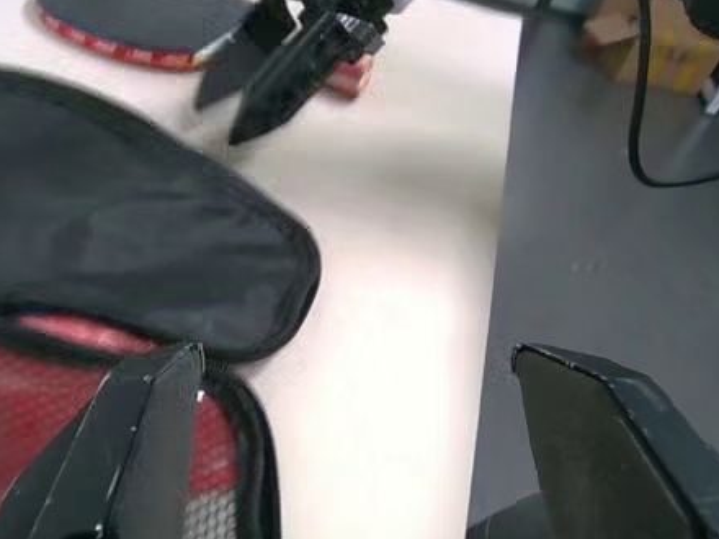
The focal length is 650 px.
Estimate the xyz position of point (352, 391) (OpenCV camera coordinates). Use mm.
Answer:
(-3, 50, 261)

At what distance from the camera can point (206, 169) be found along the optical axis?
0.335 meters

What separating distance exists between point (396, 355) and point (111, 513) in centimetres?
22.6

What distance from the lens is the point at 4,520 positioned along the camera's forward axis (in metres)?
0.059

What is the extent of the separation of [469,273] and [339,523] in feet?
0.523

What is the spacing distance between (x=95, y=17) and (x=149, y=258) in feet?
0.878

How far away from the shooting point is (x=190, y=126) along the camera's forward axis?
382 millimetres

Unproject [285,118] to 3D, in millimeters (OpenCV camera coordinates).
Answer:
(-39, -79, 340)

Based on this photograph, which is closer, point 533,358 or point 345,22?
point 533,358

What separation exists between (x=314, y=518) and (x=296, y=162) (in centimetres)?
22.0

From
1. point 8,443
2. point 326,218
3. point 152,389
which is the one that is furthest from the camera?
point 326,218

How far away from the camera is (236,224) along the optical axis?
309 mm

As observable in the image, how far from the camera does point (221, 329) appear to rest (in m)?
0.258

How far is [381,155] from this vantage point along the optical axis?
403 millimetres

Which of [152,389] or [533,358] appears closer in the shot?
[152,389]

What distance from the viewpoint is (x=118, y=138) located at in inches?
13.48

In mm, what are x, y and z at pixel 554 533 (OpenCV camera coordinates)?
(28, 37, 91)

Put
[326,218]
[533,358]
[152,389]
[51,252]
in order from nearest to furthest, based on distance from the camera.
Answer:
1. [152,389]
2. [533,358]
3. [51,252]
4. [326,218]

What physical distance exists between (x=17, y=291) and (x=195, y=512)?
0.115 metres

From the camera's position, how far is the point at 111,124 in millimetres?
348

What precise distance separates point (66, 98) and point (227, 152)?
0.313ft

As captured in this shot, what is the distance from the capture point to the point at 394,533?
8.60 inches

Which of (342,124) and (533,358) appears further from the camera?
(342,124)
